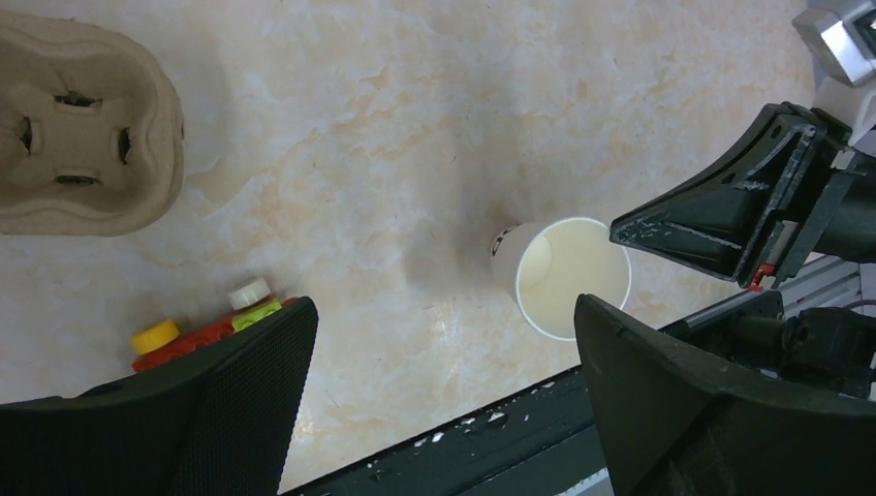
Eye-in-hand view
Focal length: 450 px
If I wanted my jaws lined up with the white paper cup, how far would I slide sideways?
9.5 cm to the right
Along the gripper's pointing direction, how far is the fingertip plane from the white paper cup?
15.4 cm
